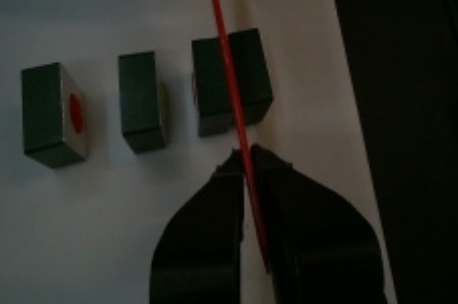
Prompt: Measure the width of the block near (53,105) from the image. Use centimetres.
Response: 3.4 cm

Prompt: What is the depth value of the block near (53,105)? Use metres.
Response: 0.163 m

